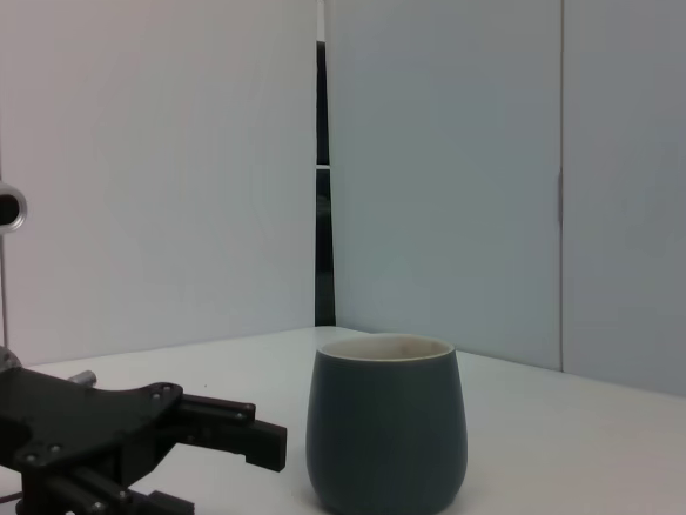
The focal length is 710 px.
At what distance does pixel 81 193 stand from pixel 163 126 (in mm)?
123

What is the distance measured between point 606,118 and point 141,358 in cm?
54.8

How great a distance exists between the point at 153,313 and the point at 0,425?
0.540 meters

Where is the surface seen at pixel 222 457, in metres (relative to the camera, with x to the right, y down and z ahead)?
(-0.079, 0.132, 0.474)

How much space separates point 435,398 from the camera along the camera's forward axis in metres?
0.375

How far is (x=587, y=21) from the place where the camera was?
65.5 centimetres

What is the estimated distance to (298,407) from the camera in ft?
1.946

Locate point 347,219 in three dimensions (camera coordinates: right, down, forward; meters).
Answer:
(0.006, -0.052, 0.969)

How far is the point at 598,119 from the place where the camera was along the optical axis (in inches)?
25.63

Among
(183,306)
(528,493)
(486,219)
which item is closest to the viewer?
(528,493)

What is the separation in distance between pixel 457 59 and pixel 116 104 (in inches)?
14.94

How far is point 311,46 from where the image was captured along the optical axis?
3.126 feet

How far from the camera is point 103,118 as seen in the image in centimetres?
79.2

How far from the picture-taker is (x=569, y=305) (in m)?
0.691

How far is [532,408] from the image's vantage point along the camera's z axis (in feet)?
1.901

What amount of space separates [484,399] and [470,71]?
36.3 cm

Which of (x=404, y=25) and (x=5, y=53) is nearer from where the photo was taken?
(x=5, y=53)

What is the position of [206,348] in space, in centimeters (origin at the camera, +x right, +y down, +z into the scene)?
(-16.2, 10.8, 85.1)

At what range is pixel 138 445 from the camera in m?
0.317

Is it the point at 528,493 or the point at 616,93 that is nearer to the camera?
the point at 528,493

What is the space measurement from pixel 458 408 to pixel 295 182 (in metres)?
0.607

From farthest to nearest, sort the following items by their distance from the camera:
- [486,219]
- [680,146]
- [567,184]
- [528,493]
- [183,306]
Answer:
[183,306]
[486,219]
[567,184]
[680,146]
[528,493]

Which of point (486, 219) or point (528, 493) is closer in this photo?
point (528, 493)
